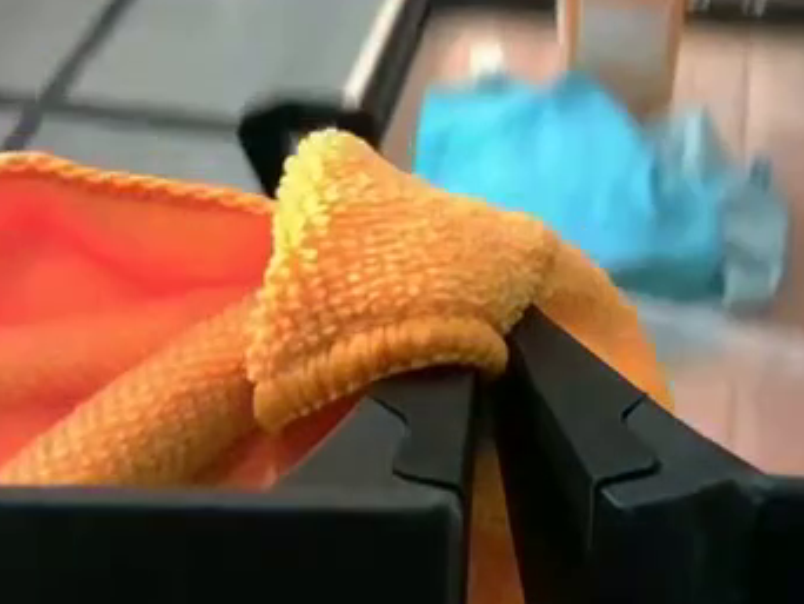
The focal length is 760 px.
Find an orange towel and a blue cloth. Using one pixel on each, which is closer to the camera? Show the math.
Orange towel: pixel (125, 330), depth ≈ 11.4 cm
Blue cloth: pixel (675, 217), depth ≈ 39.2 cm
Compare the depths: 11.4 < 39.2
Closer: orange towel
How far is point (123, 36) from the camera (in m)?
2.153
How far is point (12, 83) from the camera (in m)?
2.109
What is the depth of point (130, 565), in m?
0.035
